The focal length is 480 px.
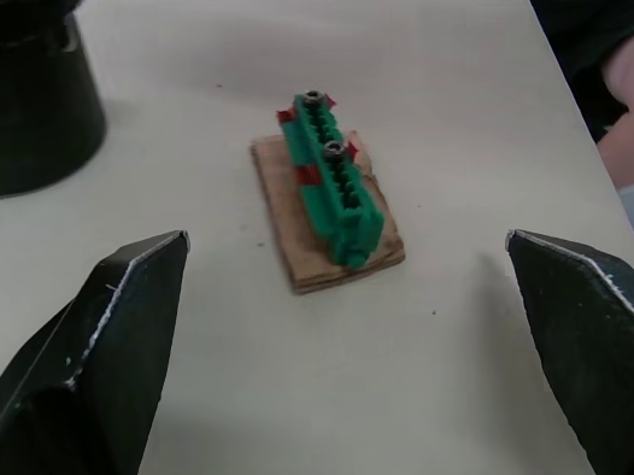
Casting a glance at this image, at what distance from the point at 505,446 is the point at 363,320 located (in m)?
0.03

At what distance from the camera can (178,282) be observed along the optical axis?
9.7cm

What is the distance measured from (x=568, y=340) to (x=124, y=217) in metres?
0.10

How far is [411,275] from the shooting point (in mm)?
108

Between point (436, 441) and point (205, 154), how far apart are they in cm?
9.0

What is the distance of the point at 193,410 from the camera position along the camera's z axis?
0.272ft

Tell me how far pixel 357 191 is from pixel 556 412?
58 millimetres

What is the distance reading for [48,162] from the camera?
4.62 inches

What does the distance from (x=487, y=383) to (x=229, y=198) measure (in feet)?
0.24

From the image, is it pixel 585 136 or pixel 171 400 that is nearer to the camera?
pixel 171 400

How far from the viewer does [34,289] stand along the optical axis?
97 mm

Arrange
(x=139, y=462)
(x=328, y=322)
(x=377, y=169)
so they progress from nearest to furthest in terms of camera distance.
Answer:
1. (x=139, y=462)
2. (x=328, y=322)
3. (x=377, y=169)

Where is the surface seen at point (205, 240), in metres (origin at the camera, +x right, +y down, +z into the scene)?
(-0.026, 0.001, 0.110)

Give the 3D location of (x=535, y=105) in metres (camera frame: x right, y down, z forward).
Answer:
(0.074, -0.045, 0.159)

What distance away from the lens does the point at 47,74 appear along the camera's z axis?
104 millimetres

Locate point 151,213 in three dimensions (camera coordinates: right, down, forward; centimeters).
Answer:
(-4.0, -0.6, 11.3)

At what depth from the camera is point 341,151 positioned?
0.352 ft

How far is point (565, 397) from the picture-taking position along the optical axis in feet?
0.26

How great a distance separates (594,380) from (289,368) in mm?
51

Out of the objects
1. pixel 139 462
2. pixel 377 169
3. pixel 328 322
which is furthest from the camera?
pixel 377 169

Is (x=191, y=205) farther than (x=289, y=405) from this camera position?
Yes

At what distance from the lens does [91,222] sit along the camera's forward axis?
11.1cm

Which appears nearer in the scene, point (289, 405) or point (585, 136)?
point (289, 405)
